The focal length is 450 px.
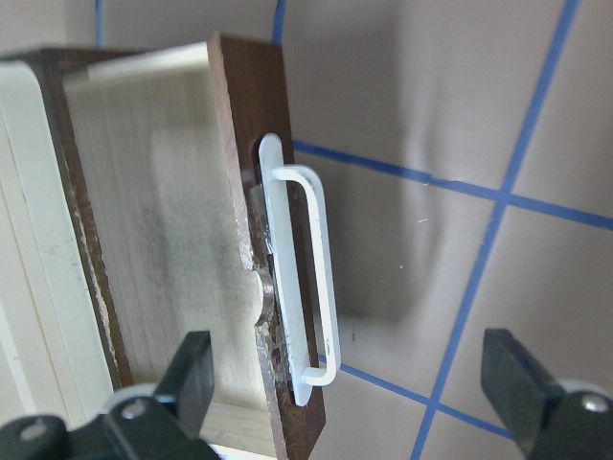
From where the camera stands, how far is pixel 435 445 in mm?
492

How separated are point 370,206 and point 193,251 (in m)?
0.17

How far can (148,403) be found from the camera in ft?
0.33

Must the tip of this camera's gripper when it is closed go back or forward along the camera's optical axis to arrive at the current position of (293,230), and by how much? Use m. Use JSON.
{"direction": "forward", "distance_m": 0.158}

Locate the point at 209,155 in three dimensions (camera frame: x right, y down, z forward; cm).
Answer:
(-8.1, -5.7, 34.9)

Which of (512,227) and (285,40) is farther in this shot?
(285,40)

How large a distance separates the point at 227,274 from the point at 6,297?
0.16 m

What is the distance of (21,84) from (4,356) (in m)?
0.17

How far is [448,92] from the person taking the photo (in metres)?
0.38

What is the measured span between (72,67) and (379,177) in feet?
0.87

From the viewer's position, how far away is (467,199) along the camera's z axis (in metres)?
0.40

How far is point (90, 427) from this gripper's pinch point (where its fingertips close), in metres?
0.09

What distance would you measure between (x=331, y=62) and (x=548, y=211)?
22.9 cm

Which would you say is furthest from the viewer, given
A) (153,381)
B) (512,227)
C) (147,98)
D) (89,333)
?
(153,381)

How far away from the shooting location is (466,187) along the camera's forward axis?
0.39 meters

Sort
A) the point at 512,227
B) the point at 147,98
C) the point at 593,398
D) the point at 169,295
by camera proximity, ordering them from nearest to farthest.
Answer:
the point at 593,398 → the point at 147,98 → the point at 512,227 → the point at 169,295

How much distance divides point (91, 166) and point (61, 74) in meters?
0.11

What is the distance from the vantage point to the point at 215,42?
246 mm

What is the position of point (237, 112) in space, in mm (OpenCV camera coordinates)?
(-45, -68, 261)

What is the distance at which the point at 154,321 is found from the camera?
17.17 inches

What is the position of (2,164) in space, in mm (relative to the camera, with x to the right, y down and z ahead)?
(-191, -39, 273)

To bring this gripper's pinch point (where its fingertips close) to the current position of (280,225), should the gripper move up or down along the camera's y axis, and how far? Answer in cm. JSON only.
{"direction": "up", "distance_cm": 4.1}

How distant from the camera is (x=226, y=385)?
42.2 cm

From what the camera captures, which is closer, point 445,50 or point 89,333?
point 89,333

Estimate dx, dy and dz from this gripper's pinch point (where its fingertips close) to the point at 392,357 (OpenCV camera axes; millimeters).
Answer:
(73, 100, 322)

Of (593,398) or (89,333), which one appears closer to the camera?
(593,398)

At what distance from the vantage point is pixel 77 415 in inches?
12.73
